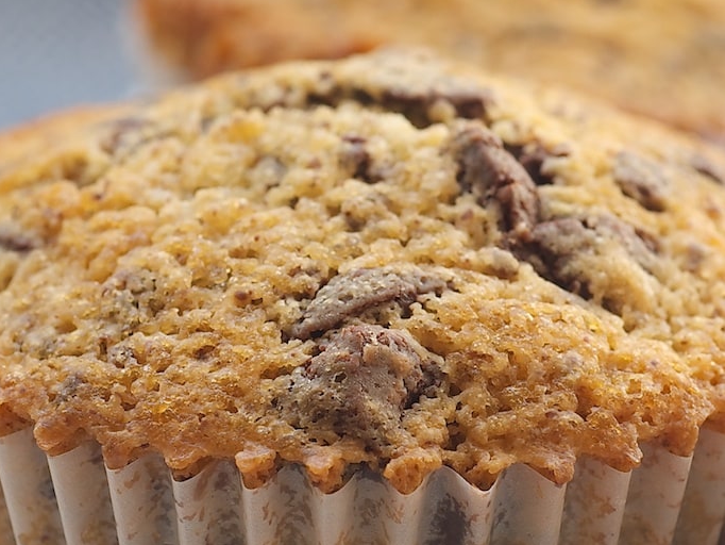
How long is the chocolate chunk located at x=409, y=99 please? around 0.6 inches
